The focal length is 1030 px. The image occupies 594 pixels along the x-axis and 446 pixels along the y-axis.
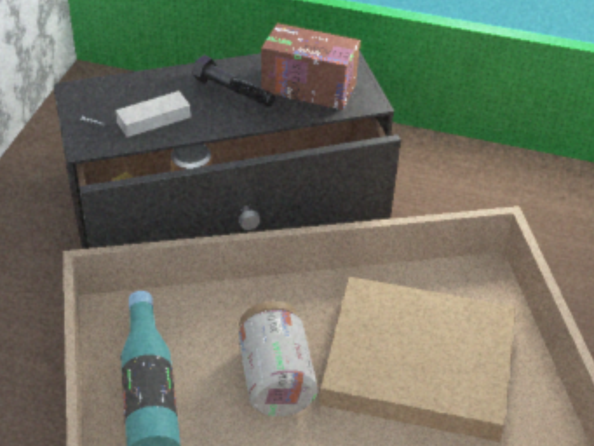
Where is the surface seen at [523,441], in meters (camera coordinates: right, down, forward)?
(0.261, 0.253, 1.203)

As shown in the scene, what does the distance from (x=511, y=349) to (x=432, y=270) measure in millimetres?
181

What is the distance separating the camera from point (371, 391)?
3.953 ft

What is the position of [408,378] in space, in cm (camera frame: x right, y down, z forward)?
(13.1, 18.3, 122.0)

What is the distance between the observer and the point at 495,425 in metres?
1.182

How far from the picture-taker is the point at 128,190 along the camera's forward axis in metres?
1.280

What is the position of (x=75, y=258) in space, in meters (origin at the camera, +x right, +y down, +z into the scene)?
(-0.280, 0.045, 1.297)

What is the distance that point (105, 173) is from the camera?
1474mm

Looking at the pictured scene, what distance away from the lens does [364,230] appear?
4.439 feet

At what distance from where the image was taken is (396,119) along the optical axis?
5.336 feet

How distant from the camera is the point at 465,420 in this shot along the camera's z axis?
46.72 inches

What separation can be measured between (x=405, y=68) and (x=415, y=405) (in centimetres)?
57.3

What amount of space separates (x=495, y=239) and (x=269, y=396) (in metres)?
0.417

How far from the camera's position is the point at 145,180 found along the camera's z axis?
4.200 feet

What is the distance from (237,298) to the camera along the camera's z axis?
134.8 cm
